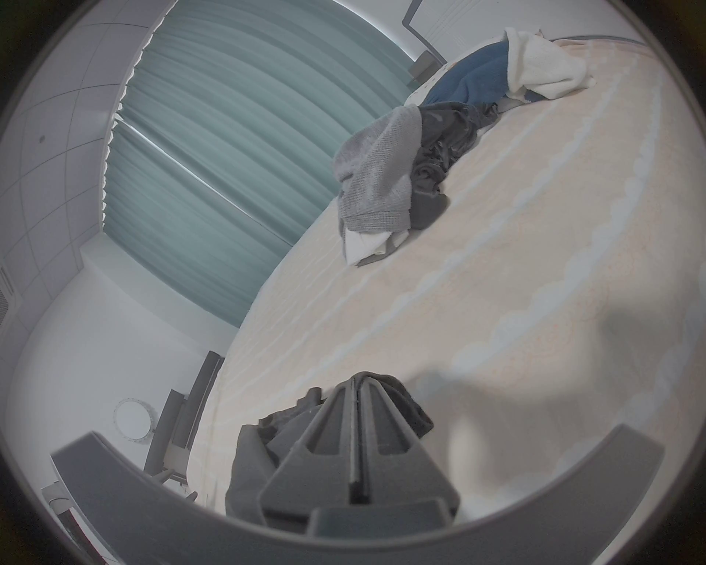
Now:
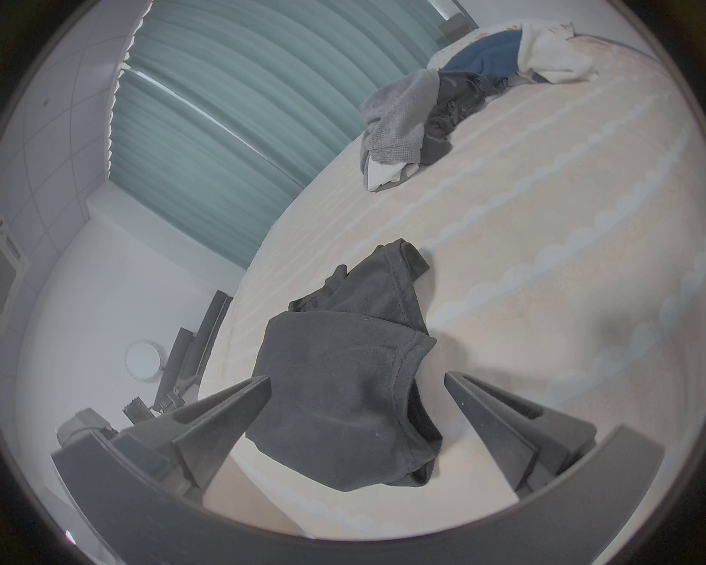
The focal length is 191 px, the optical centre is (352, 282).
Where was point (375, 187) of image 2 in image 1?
[356, 262]
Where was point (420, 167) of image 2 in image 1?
[411, 232]
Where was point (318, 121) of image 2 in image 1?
[301, 178]
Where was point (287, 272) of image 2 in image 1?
[266, 358]
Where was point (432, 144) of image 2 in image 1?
[424, 201]
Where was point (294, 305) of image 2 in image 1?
[264, 423]
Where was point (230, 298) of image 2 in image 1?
[221, 361]
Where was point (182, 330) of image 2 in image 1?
[173, 392]
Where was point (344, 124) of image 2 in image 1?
[325, 179]
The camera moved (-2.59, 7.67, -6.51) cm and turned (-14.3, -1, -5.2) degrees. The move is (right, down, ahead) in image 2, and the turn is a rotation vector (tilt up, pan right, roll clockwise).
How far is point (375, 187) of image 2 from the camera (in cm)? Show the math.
In image 1: (356, 262)
Lens distortion: too large to triangulate
Estimated depth: about 31.5 cm
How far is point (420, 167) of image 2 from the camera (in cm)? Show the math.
In image 1: (411, 232)
Lens distortion: too large to triangulate
Estimated depth: about 26.9 cm
